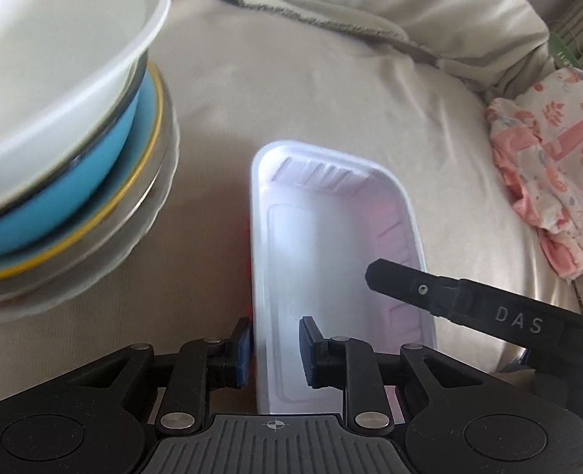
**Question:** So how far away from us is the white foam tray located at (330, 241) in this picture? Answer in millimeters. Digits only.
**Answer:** 201

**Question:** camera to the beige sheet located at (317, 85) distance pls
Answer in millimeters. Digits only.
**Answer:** 300

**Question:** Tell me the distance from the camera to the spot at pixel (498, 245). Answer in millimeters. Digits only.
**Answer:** 336

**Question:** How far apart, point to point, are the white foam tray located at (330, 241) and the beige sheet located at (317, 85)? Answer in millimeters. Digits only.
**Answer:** 180

